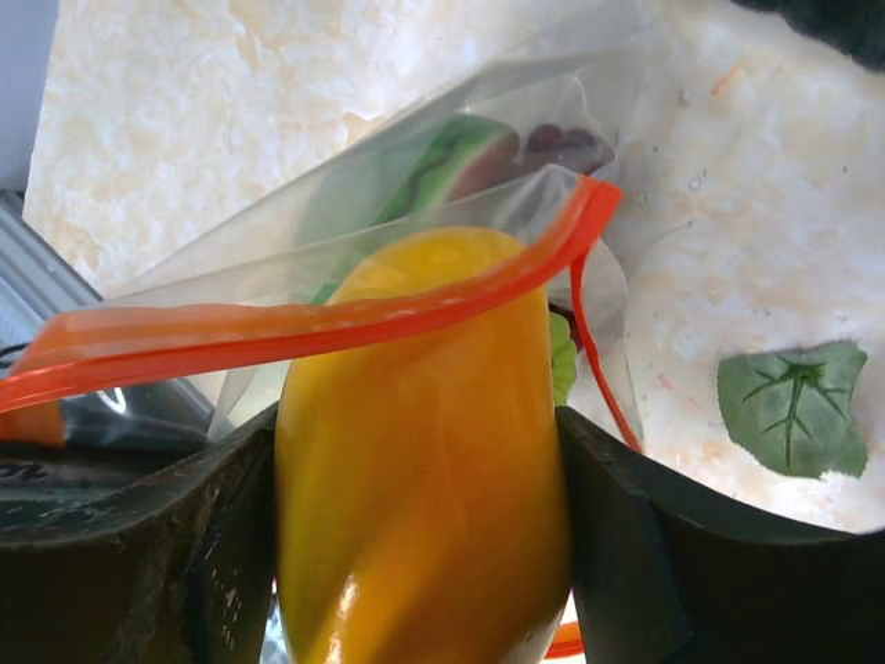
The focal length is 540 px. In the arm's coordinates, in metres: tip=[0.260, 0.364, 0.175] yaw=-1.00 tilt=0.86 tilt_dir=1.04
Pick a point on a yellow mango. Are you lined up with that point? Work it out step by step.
Yellow mango: pixel (422, 524)
Going straight down, the gripper lands at: (428, 410)
Offset right in the image ≈ 0.023 m
Offset up in the image ≈ -0.008 m
Image right, in the arm's axes = (cos(yaw), sin(yaw)) = (cos(-1.00), sin(-1.00)) = (0.540, -0.841)
Image up, in the arm's axes = (-sin(yaw), cos(yaw)) = (0.841, 0.540)
Move = offset right · image right + offset up · image up = 0.023 · (0.540, -0.841) + (-0.008) · (0.841, 0.540) = (0.006, -0.024) m
Target = tip + move = (0.260, 0.364) + (0.006, -0.024) = (0.266, 0.340) m
Distance to move = √(0.006² + (-0.024)²) = 0.025 m
Lined up (within 0.02 m)? 0.025 ≥ 0.02, so no
